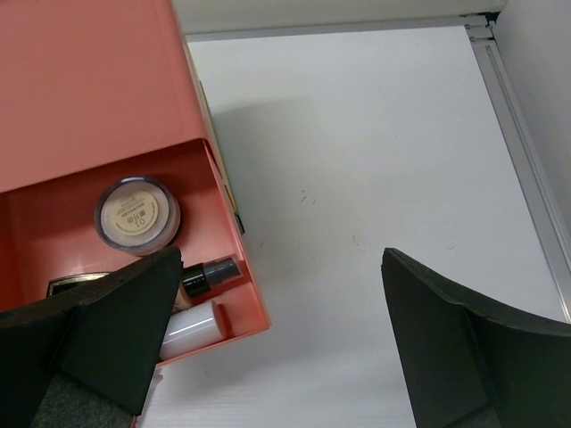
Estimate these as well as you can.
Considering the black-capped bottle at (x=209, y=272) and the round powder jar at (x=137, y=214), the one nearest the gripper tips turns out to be the black-capped bottle.
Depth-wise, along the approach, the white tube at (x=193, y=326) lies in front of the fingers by 14 mm.
